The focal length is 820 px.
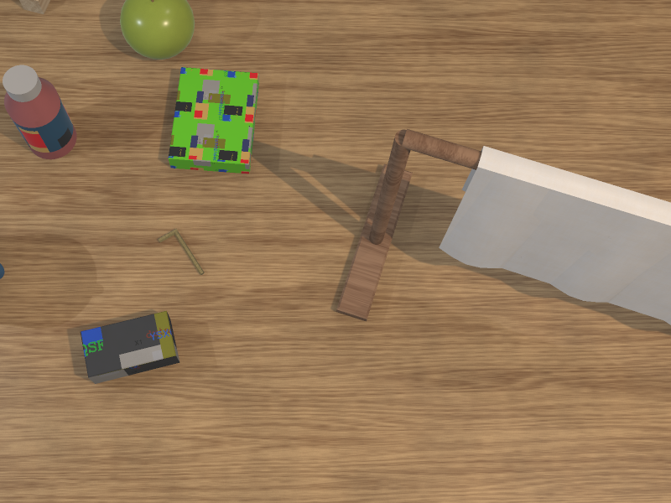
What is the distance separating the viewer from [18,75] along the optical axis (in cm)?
72.3

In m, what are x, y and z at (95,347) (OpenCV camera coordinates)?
(-0.211, 0.084, 0.721)

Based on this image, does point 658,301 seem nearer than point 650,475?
Yes

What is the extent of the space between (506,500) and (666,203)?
11.85 inches

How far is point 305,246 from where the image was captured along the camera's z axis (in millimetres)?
797

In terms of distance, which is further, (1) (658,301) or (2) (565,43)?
(2) (565,43)

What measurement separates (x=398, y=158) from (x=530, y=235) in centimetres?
12.9

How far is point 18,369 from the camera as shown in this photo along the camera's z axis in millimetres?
740

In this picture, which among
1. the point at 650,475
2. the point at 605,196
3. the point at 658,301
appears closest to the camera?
the point at 605,196

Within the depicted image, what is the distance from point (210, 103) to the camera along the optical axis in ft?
2.69

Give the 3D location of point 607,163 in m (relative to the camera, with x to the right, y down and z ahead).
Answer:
(0.281, -0.091, 0.848)

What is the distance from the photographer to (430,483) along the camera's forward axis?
0.72 metres

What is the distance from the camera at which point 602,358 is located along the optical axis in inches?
30.49

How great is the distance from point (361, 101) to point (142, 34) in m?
0.23

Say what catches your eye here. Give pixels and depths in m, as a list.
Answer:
- bottle (38, 113): 0.741 m
- hex key (184, 247): 0.785 m
- box (129, 347): 0.723 m

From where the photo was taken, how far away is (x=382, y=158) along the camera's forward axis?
835mm

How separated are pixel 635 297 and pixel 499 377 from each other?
144 mm

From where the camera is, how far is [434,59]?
88.1 cm
